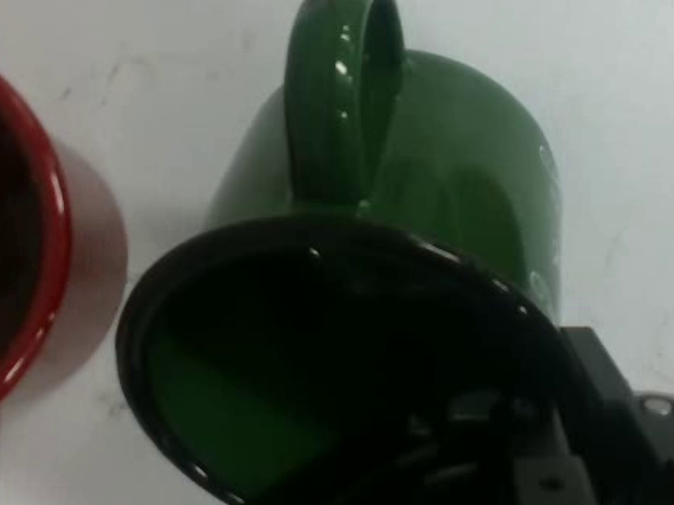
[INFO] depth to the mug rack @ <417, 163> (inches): not visible
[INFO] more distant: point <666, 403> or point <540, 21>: point <540, 21>
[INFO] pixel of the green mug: <403, 189>
